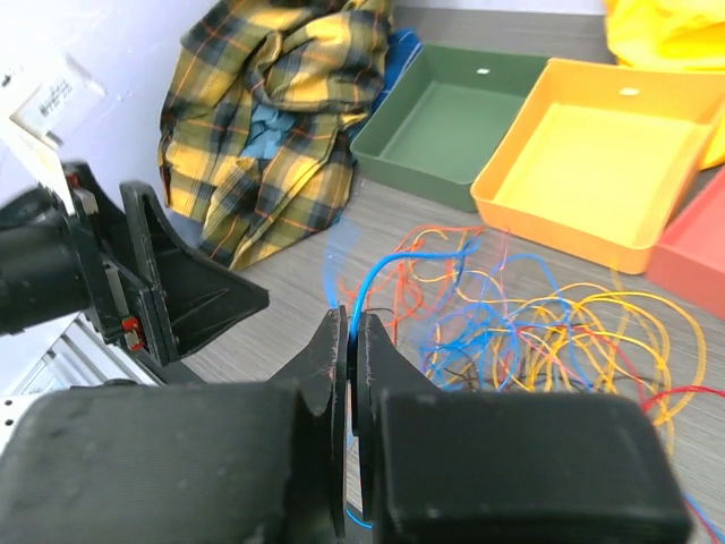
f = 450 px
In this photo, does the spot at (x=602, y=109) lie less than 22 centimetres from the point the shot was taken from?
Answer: no
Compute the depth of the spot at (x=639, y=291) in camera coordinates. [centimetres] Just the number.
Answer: 42.2
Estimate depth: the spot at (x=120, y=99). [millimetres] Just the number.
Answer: 628
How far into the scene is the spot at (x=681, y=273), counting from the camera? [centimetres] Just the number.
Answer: 37.8
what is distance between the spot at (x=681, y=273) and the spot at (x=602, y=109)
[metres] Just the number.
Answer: 0.239
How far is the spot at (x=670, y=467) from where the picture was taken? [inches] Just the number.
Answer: 1.3
